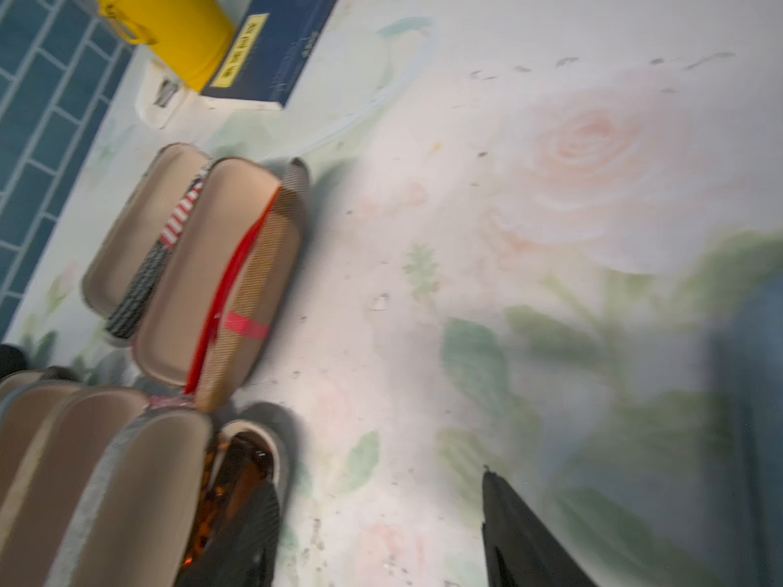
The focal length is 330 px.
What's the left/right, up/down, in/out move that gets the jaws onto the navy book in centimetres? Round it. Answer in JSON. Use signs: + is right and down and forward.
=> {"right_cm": -12, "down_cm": -13, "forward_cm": 33}
